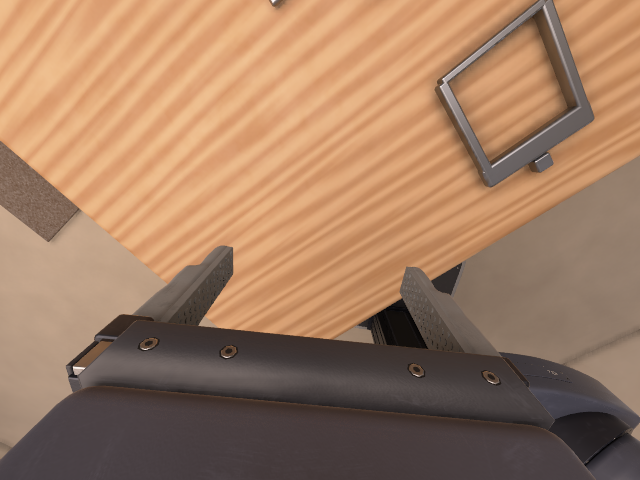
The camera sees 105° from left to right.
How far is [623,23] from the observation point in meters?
0.277

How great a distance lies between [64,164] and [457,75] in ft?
1.690

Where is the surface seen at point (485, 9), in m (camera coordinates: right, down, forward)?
(0.182, -0.254, 0.273)

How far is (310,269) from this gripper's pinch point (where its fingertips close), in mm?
234

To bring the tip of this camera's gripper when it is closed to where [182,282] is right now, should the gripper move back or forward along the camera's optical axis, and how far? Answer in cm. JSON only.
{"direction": "back", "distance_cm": 4.9}

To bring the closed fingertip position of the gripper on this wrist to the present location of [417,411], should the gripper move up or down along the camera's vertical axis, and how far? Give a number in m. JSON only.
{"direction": "down", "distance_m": 0.020}

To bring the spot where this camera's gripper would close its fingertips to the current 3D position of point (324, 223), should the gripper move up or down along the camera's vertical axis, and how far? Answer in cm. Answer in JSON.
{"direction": "up", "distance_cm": 4.4}

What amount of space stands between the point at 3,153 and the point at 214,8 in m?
1.475

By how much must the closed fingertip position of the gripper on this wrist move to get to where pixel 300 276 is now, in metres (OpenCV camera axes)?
(-0.031, 0.039, 0.237)

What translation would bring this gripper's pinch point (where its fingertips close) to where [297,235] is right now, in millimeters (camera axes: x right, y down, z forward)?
(-33, -26, 211)

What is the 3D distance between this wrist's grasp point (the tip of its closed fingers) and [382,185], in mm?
224

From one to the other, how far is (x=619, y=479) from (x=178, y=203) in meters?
0.761

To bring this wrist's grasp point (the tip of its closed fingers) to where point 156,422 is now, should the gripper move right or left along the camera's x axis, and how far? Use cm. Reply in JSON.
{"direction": "left", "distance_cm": 3.1}

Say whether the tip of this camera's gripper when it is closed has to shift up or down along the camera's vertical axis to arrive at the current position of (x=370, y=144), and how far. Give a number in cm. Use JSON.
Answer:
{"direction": "up", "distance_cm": 14.5}

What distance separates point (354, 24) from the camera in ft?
0.916

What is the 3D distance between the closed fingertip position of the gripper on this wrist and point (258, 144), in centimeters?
23.3

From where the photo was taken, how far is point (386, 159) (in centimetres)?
33.2

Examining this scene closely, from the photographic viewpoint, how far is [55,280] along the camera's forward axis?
1.313 metres

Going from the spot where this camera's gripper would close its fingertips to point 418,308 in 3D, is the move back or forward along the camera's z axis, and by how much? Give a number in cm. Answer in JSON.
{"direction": "back", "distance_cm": 2.6}

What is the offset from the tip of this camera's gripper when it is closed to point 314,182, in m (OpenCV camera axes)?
(-0.007, -0.099, 0.182)
